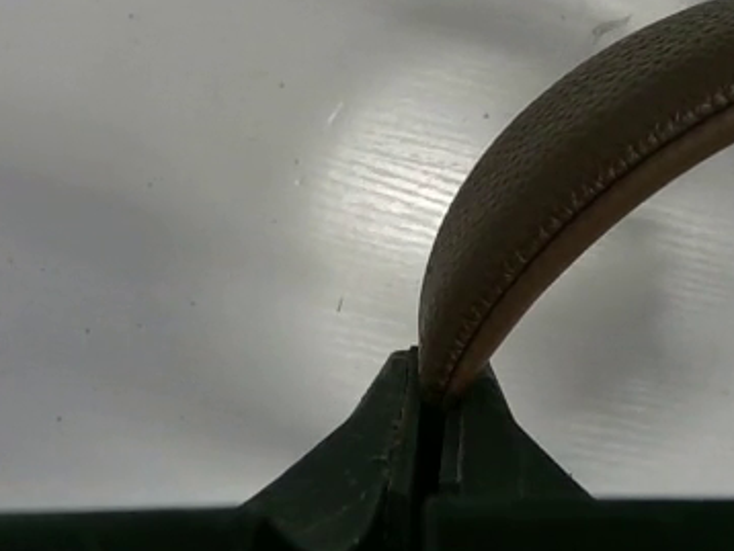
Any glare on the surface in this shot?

Yes, there's a bright reflection on the pale surface near the middle of the image.

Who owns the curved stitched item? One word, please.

Unknown

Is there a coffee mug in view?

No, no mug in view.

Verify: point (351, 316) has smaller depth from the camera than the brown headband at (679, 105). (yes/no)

no

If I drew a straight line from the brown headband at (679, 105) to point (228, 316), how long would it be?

0.158 m

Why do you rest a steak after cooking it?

Resting lets the juices redistribute so less runs out when you cut it.

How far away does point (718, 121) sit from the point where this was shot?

0.093 m

